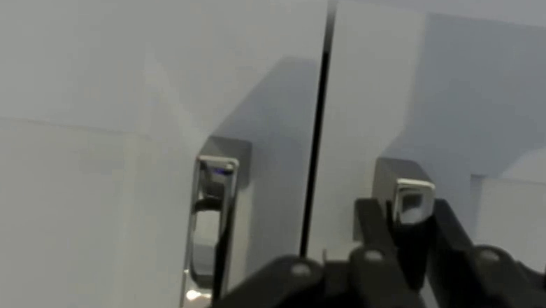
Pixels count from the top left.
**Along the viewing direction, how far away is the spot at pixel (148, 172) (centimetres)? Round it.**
18 cm.

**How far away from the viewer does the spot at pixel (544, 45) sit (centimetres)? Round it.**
18 cm.

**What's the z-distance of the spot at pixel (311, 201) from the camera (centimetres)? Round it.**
18 cm.

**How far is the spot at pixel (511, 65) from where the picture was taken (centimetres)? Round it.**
18 cm.

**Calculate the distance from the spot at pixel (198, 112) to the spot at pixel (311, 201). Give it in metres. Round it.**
0.05 m.

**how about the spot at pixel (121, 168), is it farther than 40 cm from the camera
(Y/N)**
N.

